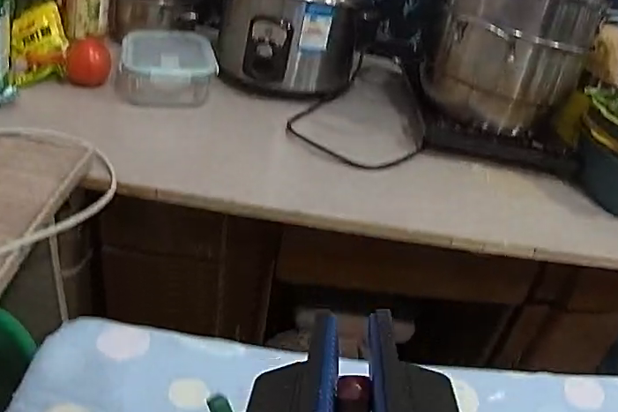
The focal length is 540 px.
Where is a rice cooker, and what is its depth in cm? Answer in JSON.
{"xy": [294, 18], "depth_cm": 81.3}
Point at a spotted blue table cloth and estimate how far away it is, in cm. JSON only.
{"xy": [105, 397], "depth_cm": 39.1}
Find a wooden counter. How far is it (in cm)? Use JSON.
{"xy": [352, 194], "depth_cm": 69.0}
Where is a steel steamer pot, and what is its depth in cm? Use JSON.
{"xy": [515, 35], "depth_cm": 74.9}
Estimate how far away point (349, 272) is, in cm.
80.2
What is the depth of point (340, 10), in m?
0.84
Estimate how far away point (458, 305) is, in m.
1.10
